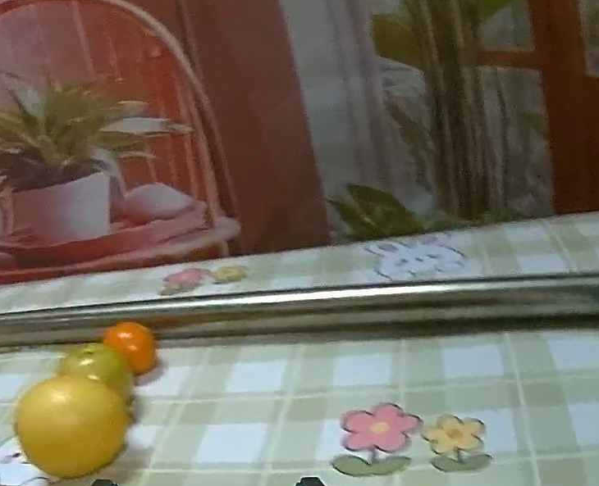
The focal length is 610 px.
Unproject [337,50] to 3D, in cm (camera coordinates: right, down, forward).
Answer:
(4.8, -22.4, 68.9)

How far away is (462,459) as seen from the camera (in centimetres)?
27.8

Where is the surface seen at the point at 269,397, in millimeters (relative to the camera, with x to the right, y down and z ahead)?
(-17, 91, 355)

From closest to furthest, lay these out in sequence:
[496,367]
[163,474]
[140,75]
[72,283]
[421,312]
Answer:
[163,474] → [496,367] → [421,312] → [72,283] → [140,75]

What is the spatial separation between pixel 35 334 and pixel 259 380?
210 mm

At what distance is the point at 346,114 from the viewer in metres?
0.719

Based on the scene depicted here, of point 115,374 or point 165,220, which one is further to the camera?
point 165,220

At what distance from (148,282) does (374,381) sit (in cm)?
28.3

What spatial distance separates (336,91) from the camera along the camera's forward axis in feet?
2.323

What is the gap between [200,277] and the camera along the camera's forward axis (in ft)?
1.778

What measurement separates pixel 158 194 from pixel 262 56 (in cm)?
22.2

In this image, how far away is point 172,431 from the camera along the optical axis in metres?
0.337

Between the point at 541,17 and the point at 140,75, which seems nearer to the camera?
the point at 541,17

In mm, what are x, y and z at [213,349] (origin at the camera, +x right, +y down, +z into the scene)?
(-59, 73, 417)

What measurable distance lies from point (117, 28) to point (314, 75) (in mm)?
239

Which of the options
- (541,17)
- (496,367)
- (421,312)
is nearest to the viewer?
(496,367)

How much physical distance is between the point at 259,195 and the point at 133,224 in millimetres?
171

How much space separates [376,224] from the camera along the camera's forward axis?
0.769 meters

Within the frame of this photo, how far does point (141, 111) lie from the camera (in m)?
0.729

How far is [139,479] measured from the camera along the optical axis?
0.988ft

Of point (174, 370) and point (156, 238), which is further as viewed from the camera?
point (156, 238)

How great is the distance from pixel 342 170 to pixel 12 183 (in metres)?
0.437

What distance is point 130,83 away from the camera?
0.715 metres
